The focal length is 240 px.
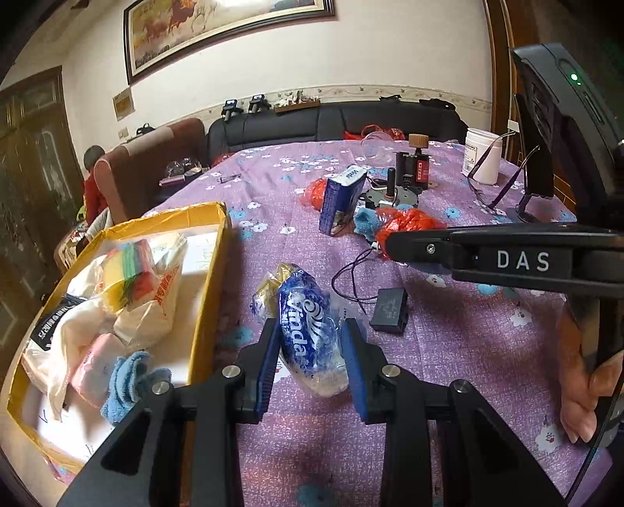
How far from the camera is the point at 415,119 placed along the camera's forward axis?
126.3 cm

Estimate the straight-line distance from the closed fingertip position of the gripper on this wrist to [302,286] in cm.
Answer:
2.3

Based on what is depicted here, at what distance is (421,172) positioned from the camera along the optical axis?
33.6cm

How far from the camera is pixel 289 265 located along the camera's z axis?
0.155 m

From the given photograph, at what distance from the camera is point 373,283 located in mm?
215

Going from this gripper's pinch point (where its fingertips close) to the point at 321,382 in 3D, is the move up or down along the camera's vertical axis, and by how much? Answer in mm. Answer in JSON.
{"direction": "down", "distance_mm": 30}

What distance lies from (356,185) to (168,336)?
0.771 feet

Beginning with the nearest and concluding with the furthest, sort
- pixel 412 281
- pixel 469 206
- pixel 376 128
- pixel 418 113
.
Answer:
pixel 412 281 → pixel 469 206 → pixel 376 128 → pixel 418 113

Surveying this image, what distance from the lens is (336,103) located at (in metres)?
1.363

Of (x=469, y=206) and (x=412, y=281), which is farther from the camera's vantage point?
(x=469, y=206)

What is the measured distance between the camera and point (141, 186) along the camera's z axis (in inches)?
44.28

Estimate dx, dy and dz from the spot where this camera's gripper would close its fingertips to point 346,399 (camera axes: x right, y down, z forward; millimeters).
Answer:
(23, 53, 5)

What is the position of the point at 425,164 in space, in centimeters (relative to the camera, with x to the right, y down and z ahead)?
(18.5, -15.8, 33.3)

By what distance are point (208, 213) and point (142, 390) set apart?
246 millimetres

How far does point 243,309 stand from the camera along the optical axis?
20.5 cm

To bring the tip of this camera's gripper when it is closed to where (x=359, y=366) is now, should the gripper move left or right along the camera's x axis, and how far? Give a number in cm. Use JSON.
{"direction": "right", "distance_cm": 1.9}

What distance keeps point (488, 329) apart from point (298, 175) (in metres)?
0.423

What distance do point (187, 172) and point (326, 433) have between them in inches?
66.94

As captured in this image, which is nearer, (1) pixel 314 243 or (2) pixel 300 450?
(2) pixel 300 450

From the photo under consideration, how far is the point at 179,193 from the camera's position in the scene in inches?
18.44

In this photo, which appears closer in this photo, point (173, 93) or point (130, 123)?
point (173, 93)

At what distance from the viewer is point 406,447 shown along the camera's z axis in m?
0.044

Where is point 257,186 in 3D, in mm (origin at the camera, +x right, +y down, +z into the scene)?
(-101, -145, 432)

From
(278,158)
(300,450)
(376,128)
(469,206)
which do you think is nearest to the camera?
(300,450)

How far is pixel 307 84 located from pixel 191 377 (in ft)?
6.117

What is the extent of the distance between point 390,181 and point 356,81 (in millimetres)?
1669

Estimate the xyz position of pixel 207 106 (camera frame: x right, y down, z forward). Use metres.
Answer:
(-0.851, -1.279, 1.531)
